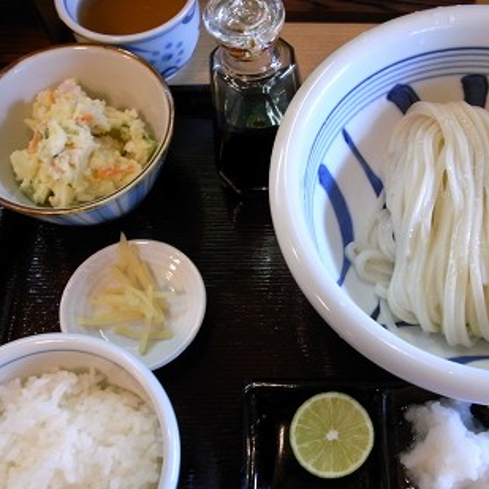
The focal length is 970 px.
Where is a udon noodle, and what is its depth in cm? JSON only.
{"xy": [470, 231], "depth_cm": 49.4}
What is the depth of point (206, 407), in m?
0.528
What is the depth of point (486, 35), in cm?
51.0
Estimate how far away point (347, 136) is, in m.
0.516
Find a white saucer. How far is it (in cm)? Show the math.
Position in the image: (166, 280)
Endpoints: (64, 291), (204, 304)
Size in the image = sqrt((204 - 64)**2 + (304 - 291)**2) = 141 px
Actual size ~ 8.0 cm
Depth = focal length * actual size / size in the image = 970 * 8.0 / 141 = 55.0 cm
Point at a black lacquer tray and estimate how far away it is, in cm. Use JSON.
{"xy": [284, 372], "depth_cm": 53.4}
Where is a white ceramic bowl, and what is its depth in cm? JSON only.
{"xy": [16, 106], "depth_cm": 57.4}
